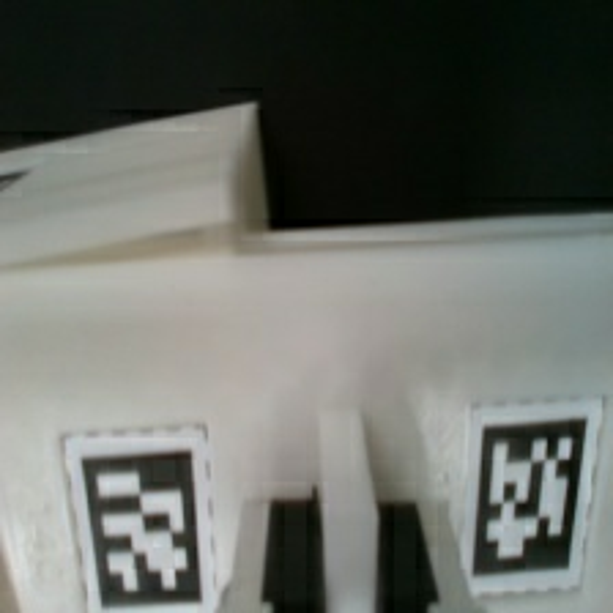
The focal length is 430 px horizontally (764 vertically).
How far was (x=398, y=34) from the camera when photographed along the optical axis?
0.118 m

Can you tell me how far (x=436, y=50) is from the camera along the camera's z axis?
11.9 cm

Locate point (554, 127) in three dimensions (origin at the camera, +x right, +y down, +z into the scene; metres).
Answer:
(0.069, -0.028, 0.124)

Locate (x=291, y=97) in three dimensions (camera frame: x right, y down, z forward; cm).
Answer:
(-0.5, -3.2, 12.0)

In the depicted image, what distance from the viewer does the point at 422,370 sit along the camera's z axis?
0.105 meters

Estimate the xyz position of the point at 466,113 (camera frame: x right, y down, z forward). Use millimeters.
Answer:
(44, -30, 122)

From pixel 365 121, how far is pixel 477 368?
0.048 meters

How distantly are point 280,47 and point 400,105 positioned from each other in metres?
0.035

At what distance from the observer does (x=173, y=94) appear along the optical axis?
11.9 centimetres

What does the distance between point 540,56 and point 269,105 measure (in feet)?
0.247

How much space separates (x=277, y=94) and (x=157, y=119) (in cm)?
3.4

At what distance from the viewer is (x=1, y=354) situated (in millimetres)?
99

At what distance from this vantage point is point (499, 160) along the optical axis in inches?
4.93

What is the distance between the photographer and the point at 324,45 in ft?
0.386

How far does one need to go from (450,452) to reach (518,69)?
6.3 cm

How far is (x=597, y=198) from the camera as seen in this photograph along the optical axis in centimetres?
12.8

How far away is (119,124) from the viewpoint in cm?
12.1

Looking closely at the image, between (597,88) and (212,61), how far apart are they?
108 millimetres
